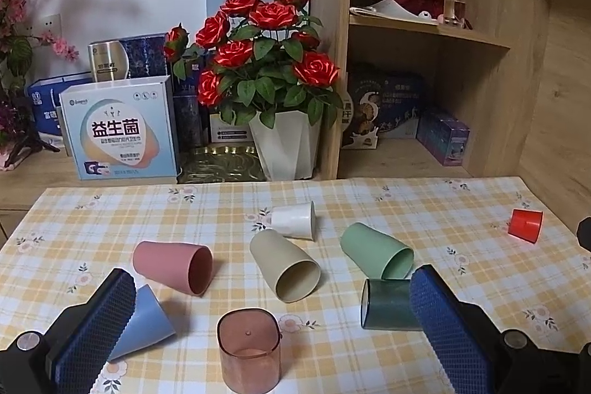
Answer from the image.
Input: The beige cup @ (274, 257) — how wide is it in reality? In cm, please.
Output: 6.3 cm.
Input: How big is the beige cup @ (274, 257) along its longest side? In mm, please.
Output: 117 mm.
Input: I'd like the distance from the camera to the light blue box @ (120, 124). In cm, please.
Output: 73.2 cm.
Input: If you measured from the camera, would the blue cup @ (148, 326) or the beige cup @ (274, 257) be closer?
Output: The blue cup.
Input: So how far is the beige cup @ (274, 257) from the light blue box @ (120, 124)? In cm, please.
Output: 50.3 cm.
